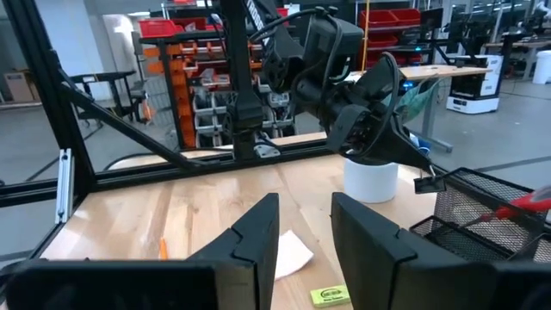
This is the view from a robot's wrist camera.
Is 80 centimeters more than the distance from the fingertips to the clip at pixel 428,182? Yes.
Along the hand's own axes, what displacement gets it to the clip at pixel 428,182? 18.9 centimeters right, then 10.6 centimeters down, then 23.5 centimeters forward.
